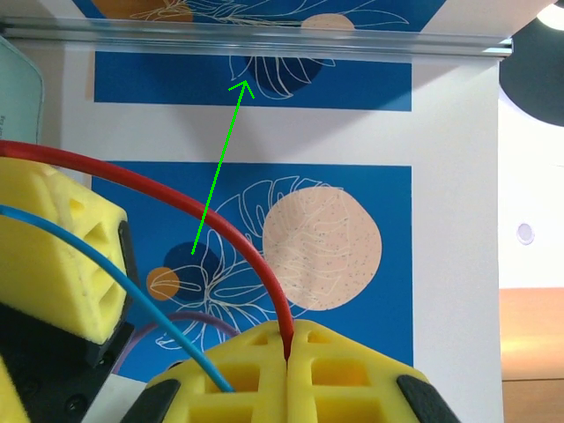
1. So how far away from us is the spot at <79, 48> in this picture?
Approximately 64.5 cm
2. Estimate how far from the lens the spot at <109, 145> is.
Approximately 64.3 cm
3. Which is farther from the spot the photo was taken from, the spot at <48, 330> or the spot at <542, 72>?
The spot at <542, 72>
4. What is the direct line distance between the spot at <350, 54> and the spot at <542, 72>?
Approximately 198.4 cm
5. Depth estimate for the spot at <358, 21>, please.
Approximately 62.5 cm
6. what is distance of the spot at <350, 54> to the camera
Approximately 68.1 cm
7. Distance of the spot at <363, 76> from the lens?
Approximately 69.0 cm
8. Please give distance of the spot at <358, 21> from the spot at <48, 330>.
Approximately 67.8 cm
